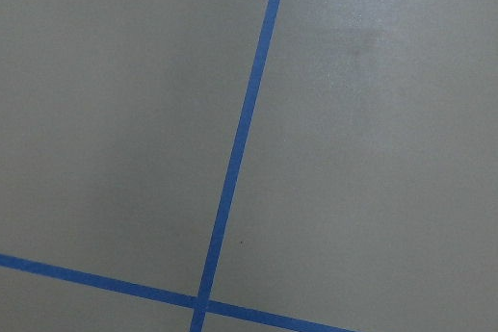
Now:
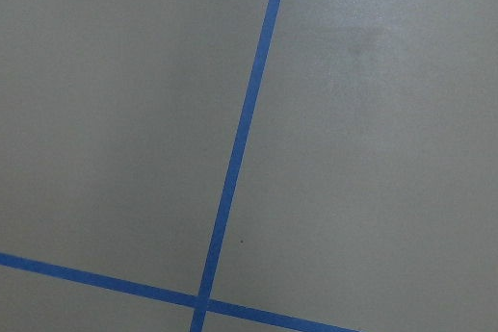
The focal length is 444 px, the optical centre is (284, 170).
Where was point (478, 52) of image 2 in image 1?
[477, 53]
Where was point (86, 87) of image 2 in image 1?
[85, 88]
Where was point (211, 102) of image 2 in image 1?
[210, 103]
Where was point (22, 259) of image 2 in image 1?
[22, 260]
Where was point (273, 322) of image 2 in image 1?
[272, 323]
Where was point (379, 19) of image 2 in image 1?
[378, 20]
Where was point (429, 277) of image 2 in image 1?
[427, 278]
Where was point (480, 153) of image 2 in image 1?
[478, 154]
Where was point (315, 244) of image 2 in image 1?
[314, 245]
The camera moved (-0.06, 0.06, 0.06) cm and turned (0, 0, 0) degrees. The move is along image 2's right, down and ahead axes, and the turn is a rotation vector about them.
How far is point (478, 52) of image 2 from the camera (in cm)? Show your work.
In image 1: (477, 53)
Lens distortion: small
Without the rotation = (477, 53) rotated by (0, 0, 0) degrees = (477, 53)
Shift in x = 477 - 478 = -1 px, too small to triangulate
Depth by eye ≈ 39.2 cm
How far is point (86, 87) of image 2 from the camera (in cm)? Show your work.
In image 1: (85, 88)
Lens distortion: small
Without the rotation = (85, 88) rotated by (0, 0, 0) degrees = (85, 88)
Shift in x = 85 - 86 = -1 px, too small to triangulate
Depth by eye ≈ 38.6 cm
